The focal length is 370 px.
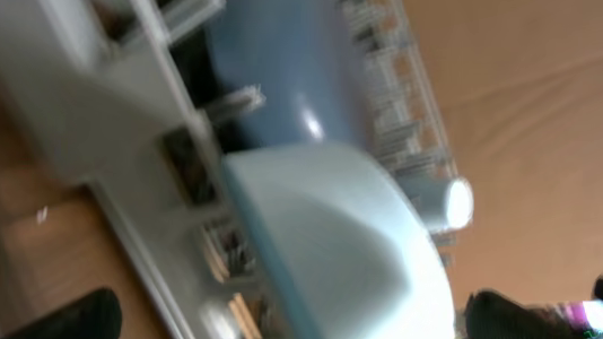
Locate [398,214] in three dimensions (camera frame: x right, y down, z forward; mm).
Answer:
(38, 18, 145)

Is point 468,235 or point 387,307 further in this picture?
point 468,235

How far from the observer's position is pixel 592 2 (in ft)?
1.713

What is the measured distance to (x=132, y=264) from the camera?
0.210 m

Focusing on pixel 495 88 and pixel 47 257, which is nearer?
pixel 47 257

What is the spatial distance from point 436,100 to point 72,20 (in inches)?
23.89

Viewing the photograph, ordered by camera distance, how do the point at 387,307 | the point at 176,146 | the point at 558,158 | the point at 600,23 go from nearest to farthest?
the point at 387,307, the point at 176,146, the point at 600,23, the point at 558,158

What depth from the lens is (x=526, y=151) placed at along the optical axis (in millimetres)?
612

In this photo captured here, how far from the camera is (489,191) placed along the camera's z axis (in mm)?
659

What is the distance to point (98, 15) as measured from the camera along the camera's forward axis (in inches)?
8.73

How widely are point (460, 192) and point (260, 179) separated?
1.124 feet

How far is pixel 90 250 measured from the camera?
0.193m

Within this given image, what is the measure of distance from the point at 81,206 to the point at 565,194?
2.264 feet

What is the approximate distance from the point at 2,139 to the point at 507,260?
761mm

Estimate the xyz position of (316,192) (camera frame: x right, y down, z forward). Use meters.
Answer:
(0.006, 0.009, 0.140)

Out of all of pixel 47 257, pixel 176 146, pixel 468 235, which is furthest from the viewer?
pixel 468 235

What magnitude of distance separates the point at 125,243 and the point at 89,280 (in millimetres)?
27

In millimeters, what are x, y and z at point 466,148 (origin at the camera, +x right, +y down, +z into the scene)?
(293, -37, 655)

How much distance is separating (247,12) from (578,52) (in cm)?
55.4

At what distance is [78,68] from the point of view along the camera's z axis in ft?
0.519

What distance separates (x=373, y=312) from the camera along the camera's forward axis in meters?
0.124

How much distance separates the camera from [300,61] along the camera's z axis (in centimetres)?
21.6

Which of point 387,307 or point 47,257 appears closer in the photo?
point 387,307
